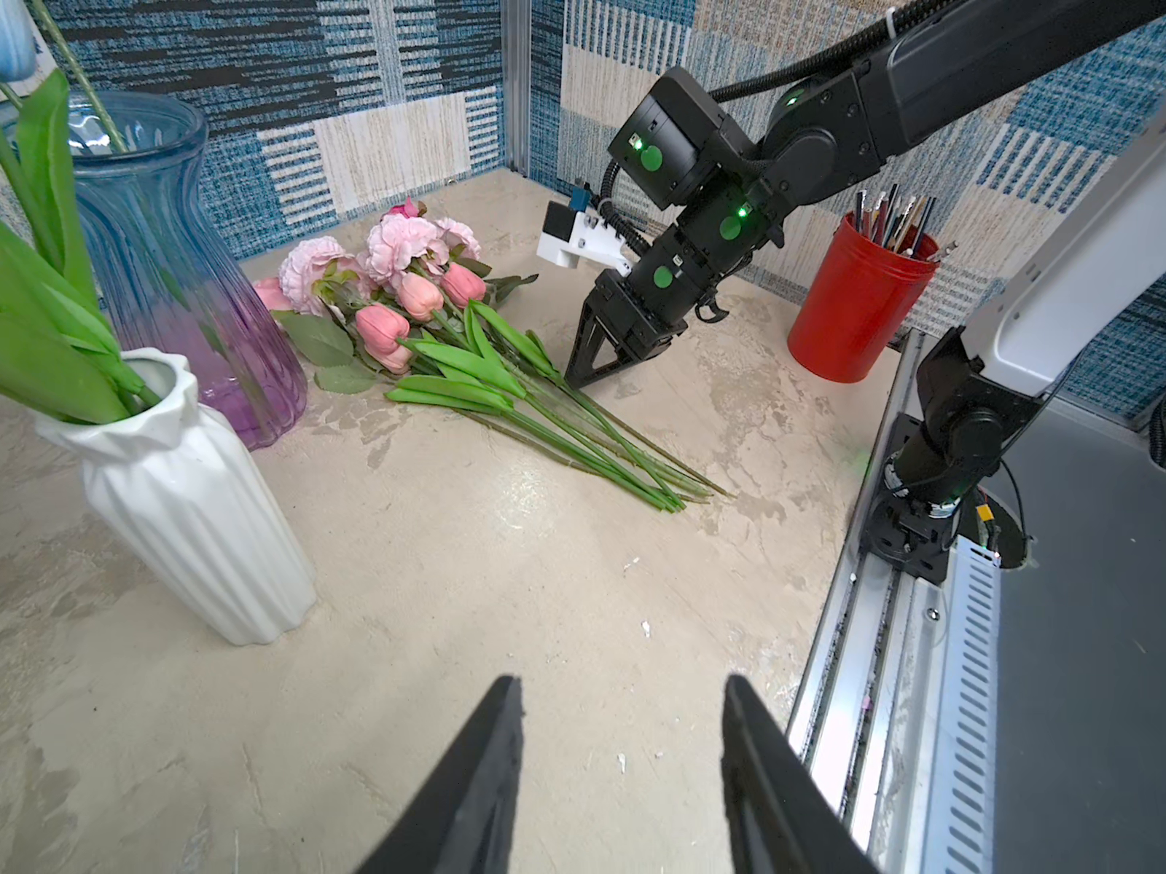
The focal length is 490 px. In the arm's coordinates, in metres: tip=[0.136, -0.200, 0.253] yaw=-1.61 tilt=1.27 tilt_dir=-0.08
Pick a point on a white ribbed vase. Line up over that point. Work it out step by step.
White ribbed vase: at (175, 486)
Where the gripper would land: (565, 868)
Offset right in the picture ≈ -0.187 m
Offset up in the picture ≈ 0.104 m
Picture right, in the arm's axes = (cos(yaw), sin(yaw)) = (cos(-1.61), sin(-1.61)) = (-0.039, -0.999)
Picture up, in the arm's axes = (-sin(yaw), cos(yaw)) = (0.999, -0.039)
Move = offset right × picture right + offset up × picture up = -0.187 × (-0.039, -0.999) + 0.104 × (0.999, -0.039) = (0.111, 0.183) m
New position = tip + move = (0.136, -0.200) + (0.111, 0.183) = (0.247, -0.017) m
Distance to move = √(0.111² + 0.183²) = 0.214 m
Lined up to begin with (within 0.02 m)? 0.214 ≥ 0.02, so no
